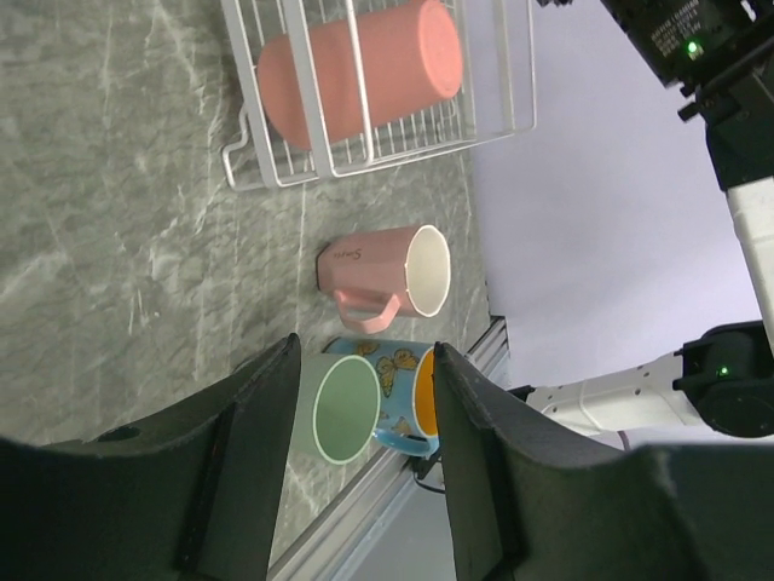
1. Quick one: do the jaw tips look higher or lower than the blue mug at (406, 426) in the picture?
higher
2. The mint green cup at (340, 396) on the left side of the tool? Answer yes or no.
yes
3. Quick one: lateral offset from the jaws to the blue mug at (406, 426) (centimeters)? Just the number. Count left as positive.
-2.4
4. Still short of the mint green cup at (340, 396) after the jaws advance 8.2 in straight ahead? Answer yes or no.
no
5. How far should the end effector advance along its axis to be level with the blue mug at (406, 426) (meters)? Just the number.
0.094
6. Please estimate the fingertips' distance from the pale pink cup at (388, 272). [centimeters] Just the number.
25.4
